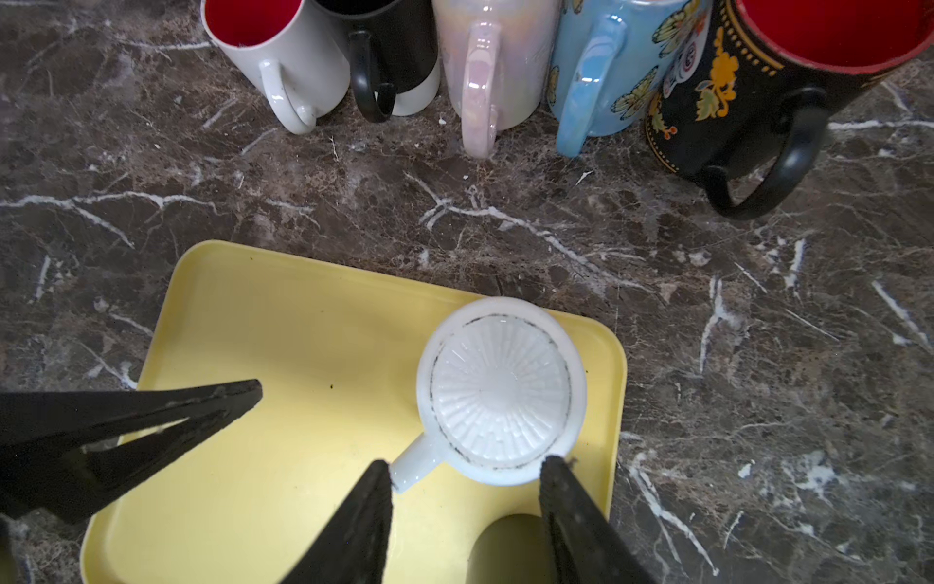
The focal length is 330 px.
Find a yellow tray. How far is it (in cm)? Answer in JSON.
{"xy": [322, 329], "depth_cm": 27.5}
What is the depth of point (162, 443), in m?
0.14
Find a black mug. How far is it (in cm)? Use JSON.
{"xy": [384, 33], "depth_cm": 21.7}
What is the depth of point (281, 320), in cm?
27.9
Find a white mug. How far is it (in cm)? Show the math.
Location: (501, 390)
Opposite edges: (416, 397), (585, 385)
Span in the image = √((585 − 416)² + (397 − 385)²) = 169 px
Real span ≈ 8.8 cm
Depth = focal length × real span / span in the image = 330 × 8.8 / 169 = 17.2 cm
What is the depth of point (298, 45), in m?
0.24
